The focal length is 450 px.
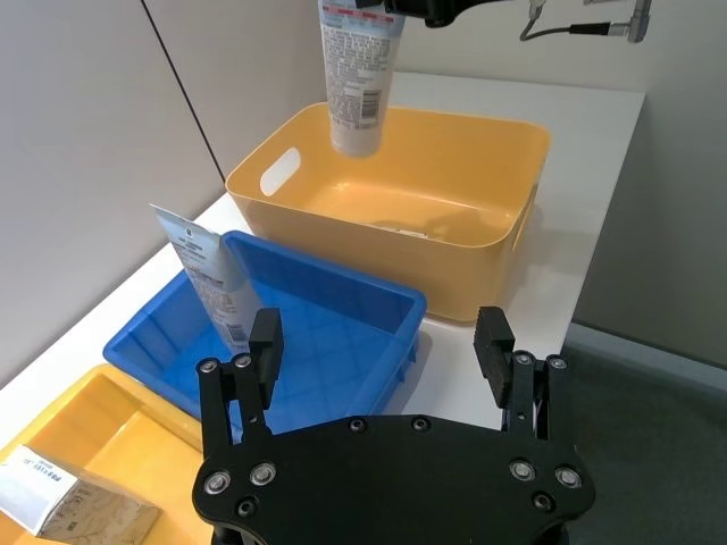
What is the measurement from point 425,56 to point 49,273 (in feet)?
2.407

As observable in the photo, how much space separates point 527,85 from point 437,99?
6.32 inches

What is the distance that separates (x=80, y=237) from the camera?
48.8 cm

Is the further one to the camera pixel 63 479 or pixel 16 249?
pixel 16 249

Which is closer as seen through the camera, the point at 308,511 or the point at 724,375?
the point at 308,511

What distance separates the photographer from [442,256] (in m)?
0.362

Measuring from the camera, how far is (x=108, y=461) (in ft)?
1.186

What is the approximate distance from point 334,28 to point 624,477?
43.70 inches

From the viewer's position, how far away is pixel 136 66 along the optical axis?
1.594 ft

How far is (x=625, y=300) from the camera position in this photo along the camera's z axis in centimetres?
107.1

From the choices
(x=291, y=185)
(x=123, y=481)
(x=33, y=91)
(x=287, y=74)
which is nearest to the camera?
(x=123, y=481)

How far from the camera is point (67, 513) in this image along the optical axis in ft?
0.804

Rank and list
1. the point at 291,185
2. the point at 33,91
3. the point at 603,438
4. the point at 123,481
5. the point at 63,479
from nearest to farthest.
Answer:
1. the point at 63,479
2. the point at 123,481
3. the point at 33,91
4. the point at 291,185
5. the point at 603,438

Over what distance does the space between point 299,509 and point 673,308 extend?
1172 mm

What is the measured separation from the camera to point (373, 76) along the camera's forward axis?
327mm

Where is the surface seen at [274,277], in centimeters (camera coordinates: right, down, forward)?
(-9.3, 0.5, 46.9)

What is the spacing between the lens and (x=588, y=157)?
0.606 meters

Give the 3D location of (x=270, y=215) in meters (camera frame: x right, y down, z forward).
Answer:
(-0.088, -0.056, 0.430)

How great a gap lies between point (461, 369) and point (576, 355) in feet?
3.199

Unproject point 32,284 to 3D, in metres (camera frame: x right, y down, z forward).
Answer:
(-0.340, 0.012, 0.455)

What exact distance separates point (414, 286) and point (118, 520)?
0.281 meters

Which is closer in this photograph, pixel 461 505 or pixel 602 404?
pixel 461 505

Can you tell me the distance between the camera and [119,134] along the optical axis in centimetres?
49.5
